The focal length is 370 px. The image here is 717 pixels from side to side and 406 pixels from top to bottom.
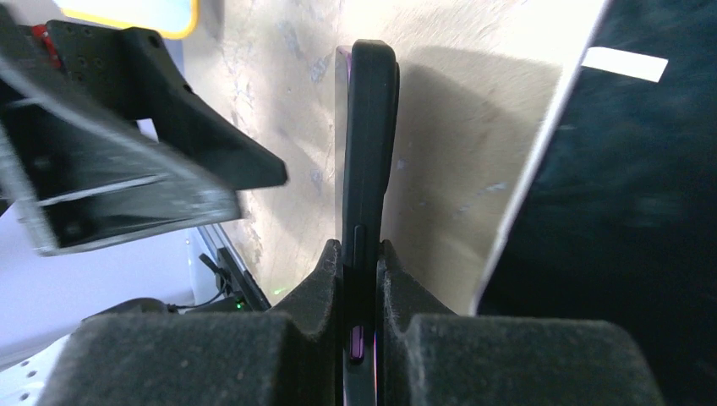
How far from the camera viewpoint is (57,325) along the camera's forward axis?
0.597 meters

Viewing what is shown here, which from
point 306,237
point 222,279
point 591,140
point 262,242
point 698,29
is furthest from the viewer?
point 222,279

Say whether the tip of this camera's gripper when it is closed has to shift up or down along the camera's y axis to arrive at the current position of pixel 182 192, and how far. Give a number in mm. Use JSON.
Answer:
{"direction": "up", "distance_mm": 22}

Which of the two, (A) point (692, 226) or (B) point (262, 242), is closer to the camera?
(A) point (692, 226)

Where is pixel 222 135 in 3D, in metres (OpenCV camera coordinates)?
(-0.080, -0.041, 0.205)

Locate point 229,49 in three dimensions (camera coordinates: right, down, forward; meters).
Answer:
(-0.122, -0.143, 0.327)

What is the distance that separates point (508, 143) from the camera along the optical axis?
0.431 feet

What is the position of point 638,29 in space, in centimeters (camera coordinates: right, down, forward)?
(6.4, -4.2, 8.5)

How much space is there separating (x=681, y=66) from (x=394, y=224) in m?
0.131

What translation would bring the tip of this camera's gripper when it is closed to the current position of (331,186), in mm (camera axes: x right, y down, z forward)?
(-20, -30, 86)

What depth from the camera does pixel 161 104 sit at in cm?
20.7

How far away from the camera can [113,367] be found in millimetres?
32

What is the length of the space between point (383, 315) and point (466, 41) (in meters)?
0.110

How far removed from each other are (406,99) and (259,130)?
0.590 ft

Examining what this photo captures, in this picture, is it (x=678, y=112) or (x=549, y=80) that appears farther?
(x=549, y=80)

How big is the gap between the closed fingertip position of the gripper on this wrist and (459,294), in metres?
0.052

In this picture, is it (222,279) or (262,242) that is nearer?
(262,242)

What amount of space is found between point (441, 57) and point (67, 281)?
684 millimetres

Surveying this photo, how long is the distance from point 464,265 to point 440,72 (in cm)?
8.1

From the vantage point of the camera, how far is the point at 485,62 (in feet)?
0.433

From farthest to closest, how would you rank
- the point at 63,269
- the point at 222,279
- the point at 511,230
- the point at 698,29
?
1. the point at 63,269
2. the point at 222,279
3. the point at 511,230
4. the point at 698,29

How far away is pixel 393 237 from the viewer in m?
0.195

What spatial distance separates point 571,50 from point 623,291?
0.071 m

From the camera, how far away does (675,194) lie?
87 mm

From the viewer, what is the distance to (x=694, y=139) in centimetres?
8.2

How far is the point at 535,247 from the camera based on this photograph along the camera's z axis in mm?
118

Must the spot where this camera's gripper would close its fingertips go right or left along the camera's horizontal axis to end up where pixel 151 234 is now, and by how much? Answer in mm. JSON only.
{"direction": "left", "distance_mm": 90}
